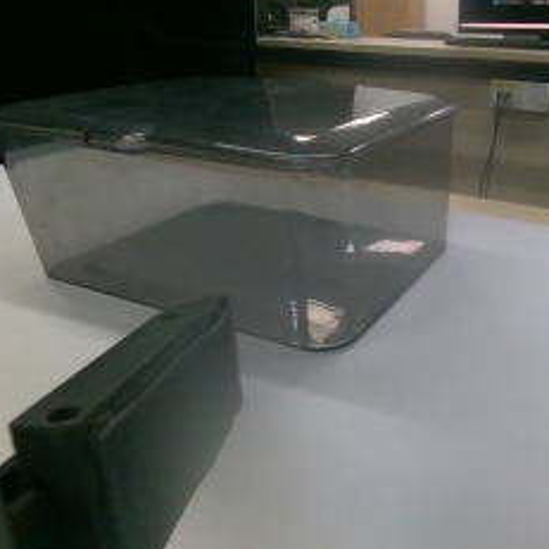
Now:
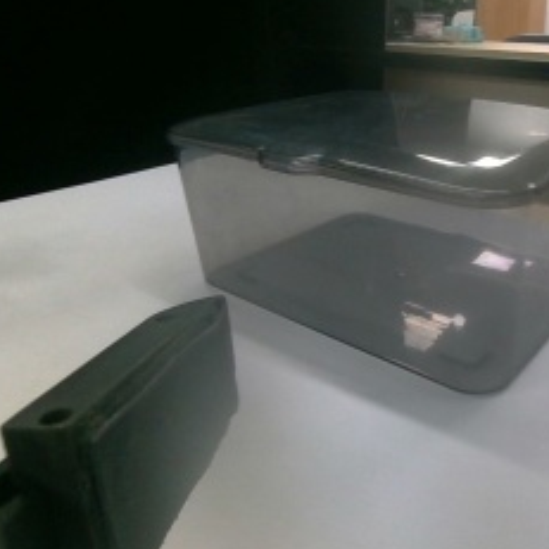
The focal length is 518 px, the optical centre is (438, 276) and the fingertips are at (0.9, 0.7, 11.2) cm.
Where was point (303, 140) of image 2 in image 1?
[132, 120]
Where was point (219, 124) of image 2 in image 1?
[42, 108]
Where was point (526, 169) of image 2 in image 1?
[351, 136]
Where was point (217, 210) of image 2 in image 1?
[50, 200]
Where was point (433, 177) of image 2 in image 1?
[258, 146]
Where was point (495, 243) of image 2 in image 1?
[333, 212]
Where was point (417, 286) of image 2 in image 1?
[272, 262]
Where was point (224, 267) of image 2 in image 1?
[69, 260]
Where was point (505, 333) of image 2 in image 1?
[346, 293]
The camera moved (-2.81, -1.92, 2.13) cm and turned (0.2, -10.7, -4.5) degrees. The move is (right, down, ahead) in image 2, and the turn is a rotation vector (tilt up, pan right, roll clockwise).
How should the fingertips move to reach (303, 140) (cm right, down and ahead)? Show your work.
Match in image 1: (132, 120)
Lens distortion: small
Corrected for the turn = (132, 120) rotated by (-0.2, 10.7, 4.5) degrees = (262, 117)
Disparity in x = 262 - 303 = -41 px
Pixels from centre = 262 - 438 = -176 px
Depth = (focal length * move right - pixels from centre * move ahead) / disparity = (518 * (-2.81) - (-176) * 2.13) / (-41) = (-1455.58 - (-374.88)) / (-41) = -1080.7 / (-41) = 26.4 cm
Right of the camera = (x - centre x) * depth / focal length = (303 - 438) * 26.4 / 518 = -6.9 cm
Down from the camera = (y - centre y) * depth / focal length = (140 - 276) * 26.4 / 518 = -6.9 cm
Offset = (right, down, depth) - fingertips = (-6.9, -6.9, 26.4) - (0.9, 0.7, 11.2) = (-7.8, -7.6, 15.2) cm
Would closing now pinch that exact spot? no
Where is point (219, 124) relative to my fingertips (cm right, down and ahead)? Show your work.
Match in image 1: (42, 108)
Lens distortion: small, but the shift is too small to rely on once the turn is undone
Estimated depth ~ 29.6 cm
Right of the camera = (x - centre x) * depth / focal length = (219 - 438) * 29.6 / 518 = -12.5 cm
Down from the camera = (y - centre y) * depth / focal length = (124 - 276) * 29.6 / 518 = -8.7 cm
Offset = (right, down, depth) - fingertips = (-12.5, -8.7, 29.6) - (0.9, 0.7, 11.2) = (-13.4, -9.4, 18.4) cm
Would closing now pinch that exact spot? no
